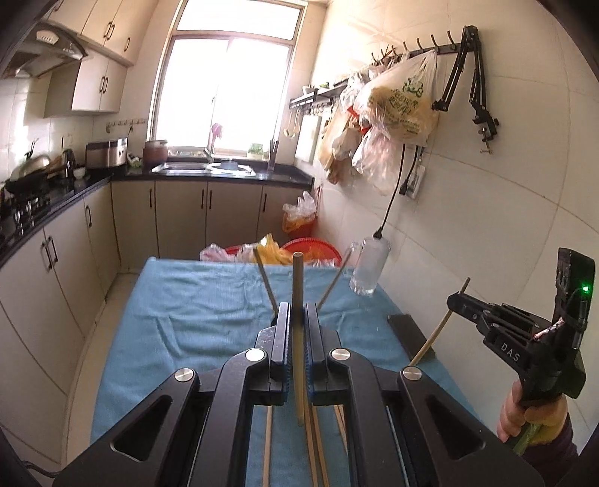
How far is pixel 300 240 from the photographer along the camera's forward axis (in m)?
1.152

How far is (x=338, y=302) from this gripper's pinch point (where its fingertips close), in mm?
494

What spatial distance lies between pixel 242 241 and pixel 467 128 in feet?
4.954

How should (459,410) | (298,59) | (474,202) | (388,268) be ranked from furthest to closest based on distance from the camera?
1. (298,59)
2. (388,268)
3. (474,202)
4. (459,410)

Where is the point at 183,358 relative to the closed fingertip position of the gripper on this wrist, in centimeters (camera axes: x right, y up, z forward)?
(-20.7, -16.1, 21.5)

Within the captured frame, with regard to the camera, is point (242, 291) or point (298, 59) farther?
point (298, 59)

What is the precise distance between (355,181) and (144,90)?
74.53 inches

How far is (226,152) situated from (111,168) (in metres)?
1.030

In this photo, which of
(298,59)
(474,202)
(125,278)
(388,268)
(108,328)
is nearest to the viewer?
(474,202)

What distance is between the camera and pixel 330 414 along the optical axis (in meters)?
0.310

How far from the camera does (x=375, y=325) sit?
538 millimetres

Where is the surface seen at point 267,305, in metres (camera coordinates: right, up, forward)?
(-0.071, -0.133, 0.533)

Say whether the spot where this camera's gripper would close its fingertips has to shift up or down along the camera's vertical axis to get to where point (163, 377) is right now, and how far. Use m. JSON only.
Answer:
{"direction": "down", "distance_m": 0.180}

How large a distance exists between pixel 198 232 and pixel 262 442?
1478 millimetres

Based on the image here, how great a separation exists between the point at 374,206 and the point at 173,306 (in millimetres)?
826

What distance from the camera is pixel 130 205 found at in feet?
4.111

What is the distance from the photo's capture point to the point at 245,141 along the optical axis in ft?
6.154

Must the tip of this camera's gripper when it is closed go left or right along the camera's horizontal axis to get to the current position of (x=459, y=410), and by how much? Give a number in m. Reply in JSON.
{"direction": "right", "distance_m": 0.047}

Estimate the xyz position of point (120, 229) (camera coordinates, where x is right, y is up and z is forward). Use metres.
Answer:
(-1.289, 0.144, 1.308)

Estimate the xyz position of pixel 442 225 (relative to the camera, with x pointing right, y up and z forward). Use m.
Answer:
(0.438, 0.074, 0.596)

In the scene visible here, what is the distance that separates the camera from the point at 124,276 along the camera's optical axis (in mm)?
1424

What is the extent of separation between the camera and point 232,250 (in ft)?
3.444

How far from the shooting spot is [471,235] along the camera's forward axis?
49.5 centimetres

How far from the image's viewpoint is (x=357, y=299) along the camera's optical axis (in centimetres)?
62.5

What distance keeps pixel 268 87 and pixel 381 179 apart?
159.6 cm

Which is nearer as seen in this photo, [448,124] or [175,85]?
[448,124]

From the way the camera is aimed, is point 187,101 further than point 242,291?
Yes
